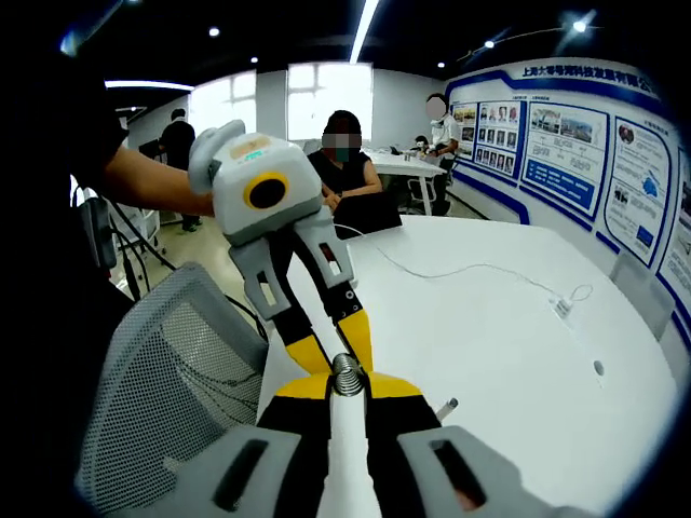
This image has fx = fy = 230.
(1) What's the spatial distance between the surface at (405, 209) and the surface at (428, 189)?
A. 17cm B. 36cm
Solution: B. 36cm
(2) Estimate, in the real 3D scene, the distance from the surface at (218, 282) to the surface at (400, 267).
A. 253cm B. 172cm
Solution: B. 172cm
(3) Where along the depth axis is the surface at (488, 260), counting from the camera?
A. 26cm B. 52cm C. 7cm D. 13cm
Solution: B. 52cm
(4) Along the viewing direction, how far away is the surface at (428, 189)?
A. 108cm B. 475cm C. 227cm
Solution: C. 227cm
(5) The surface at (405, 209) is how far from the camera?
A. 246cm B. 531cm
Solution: A. 246cm
